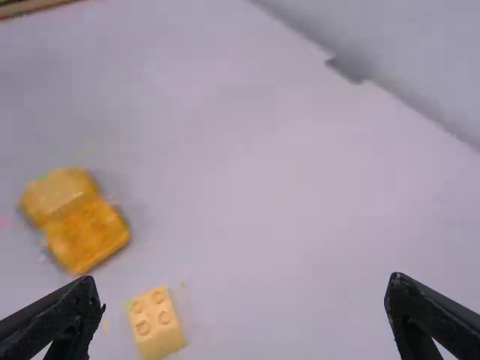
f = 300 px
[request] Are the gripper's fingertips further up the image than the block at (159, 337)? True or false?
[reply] true
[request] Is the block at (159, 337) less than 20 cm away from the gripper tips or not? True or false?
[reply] true
